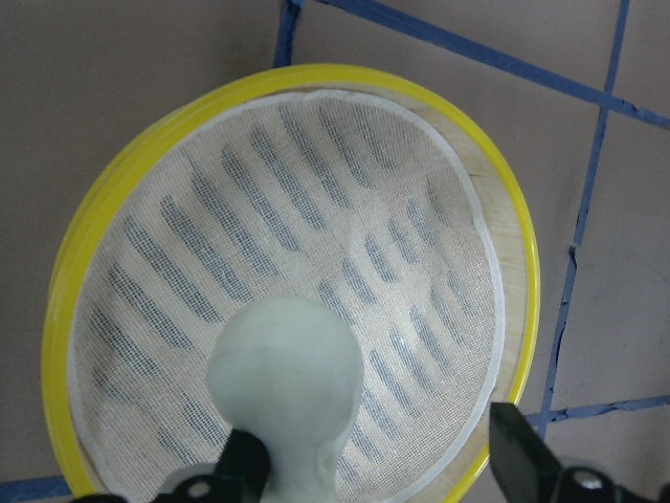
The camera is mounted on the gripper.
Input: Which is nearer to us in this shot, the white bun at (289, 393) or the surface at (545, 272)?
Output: The white bun at (289, 393)
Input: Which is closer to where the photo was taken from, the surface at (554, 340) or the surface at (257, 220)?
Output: The surface at (257, 220)
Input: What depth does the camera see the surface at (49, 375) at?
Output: 15.8 centimetres
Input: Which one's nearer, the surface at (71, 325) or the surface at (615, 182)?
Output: The surface at (71, 325)
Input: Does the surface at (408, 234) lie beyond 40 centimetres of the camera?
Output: Nope
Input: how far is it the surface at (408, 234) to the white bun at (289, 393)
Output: 11.9 centimetres
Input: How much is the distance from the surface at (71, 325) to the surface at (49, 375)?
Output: 1.8 centimetres
